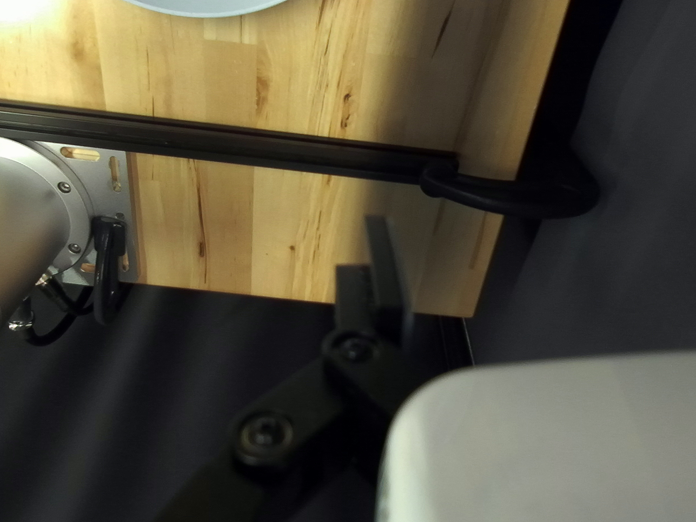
Along the camera's viewing axis, point x=562, y=452 is 6.8 cm out.
Looking through the camera, point x=668, y=232 is about 39.2 cm away.
Looking through the camera, point x=221, y=309 is about 68.1 cm away.
Along the camera's viewing axis, point x=249, y=49 is 37.0 cm out.
Measured point to point, point x=221, y=309 and point x=253, y=325 are 4.6 cm apart.
